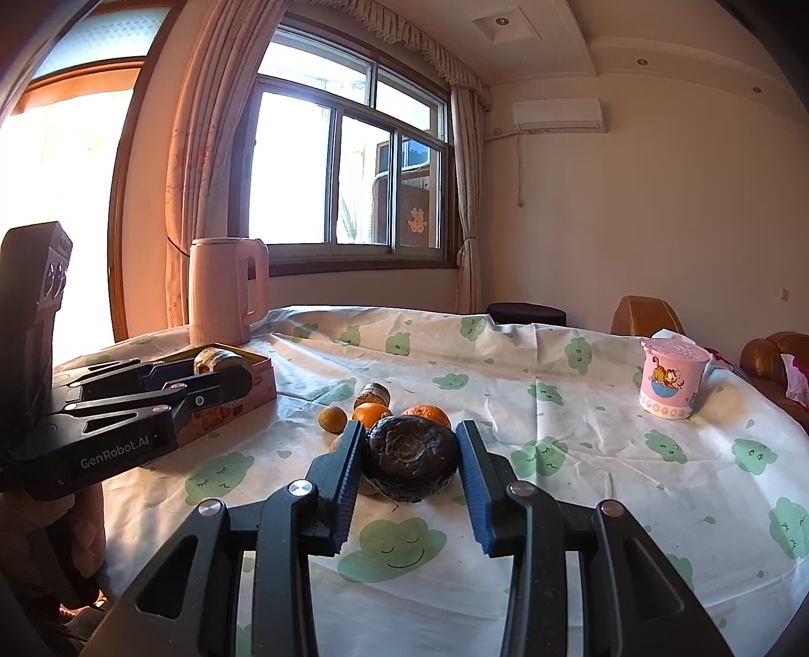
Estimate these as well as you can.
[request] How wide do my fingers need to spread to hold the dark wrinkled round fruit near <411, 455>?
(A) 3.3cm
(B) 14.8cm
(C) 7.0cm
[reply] A
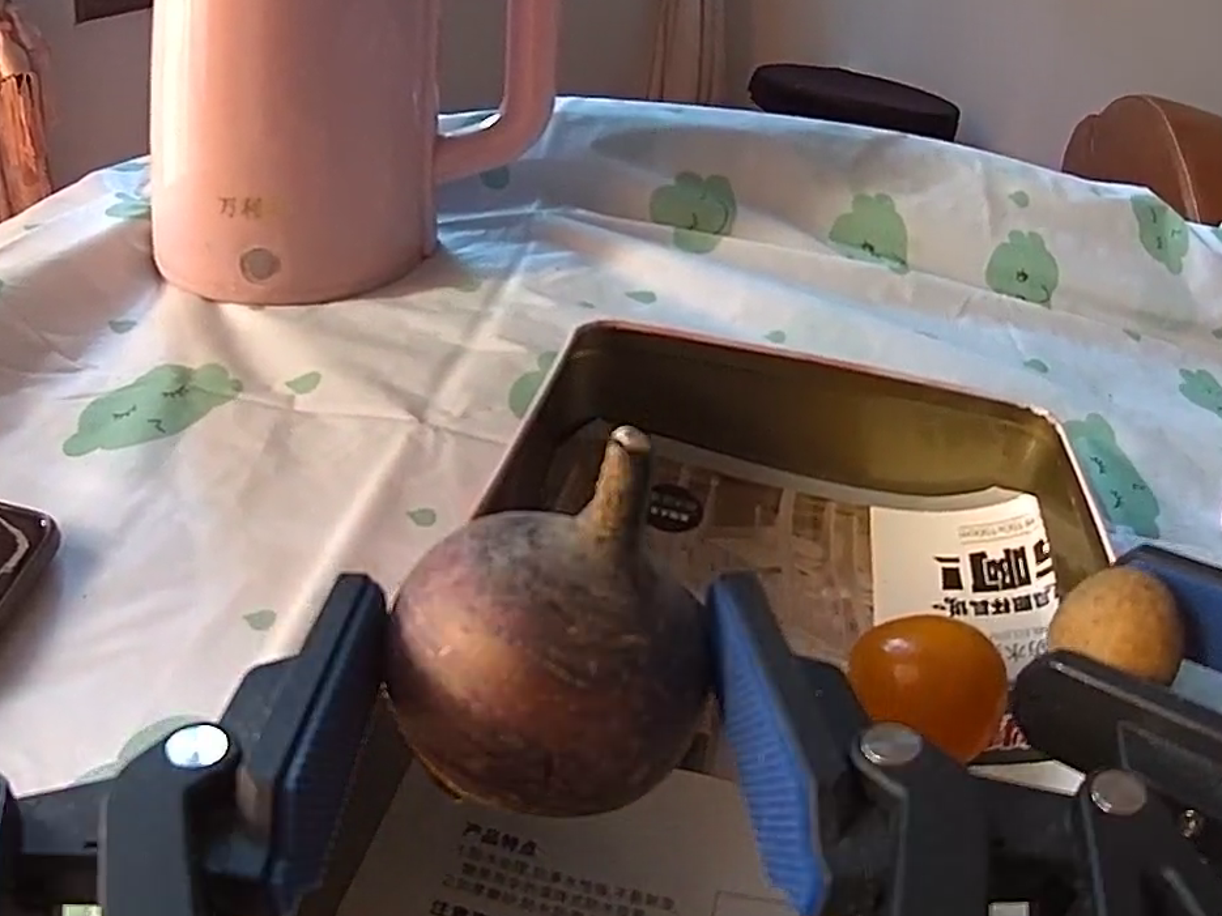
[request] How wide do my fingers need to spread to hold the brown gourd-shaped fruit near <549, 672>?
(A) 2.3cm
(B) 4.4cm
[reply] B
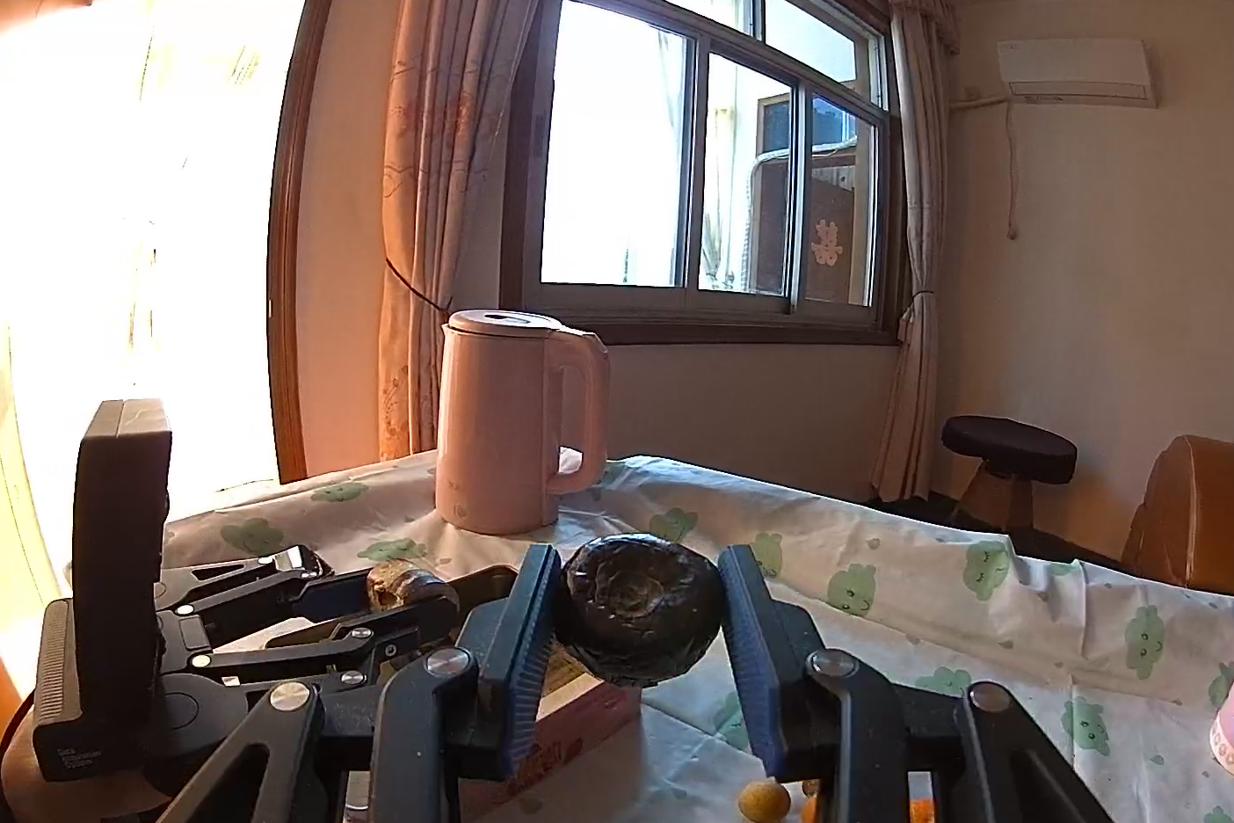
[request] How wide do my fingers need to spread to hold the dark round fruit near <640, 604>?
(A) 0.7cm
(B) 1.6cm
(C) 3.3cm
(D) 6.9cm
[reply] C
